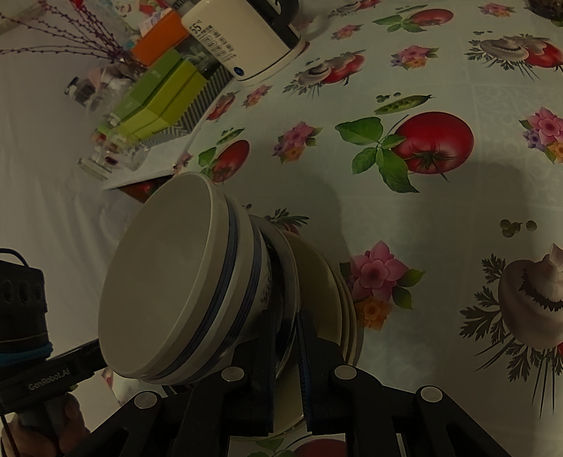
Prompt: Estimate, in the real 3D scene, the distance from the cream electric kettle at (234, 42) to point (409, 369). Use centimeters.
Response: 46.3 centimeters

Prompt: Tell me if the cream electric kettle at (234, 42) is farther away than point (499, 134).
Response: Yes

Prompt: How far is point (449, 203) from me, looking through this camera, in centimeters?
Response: 16.0 centimeters

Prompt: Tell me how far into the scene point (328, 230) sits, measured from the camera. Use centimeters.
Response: 21.0 centimeters

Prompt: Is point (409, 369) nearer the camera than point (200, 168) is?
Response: Yes

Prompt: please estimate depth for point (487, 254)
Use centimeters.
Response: 13.1 centimeters

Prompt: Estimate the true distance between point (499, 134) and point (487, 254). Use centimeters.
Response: 9.7 centimeters

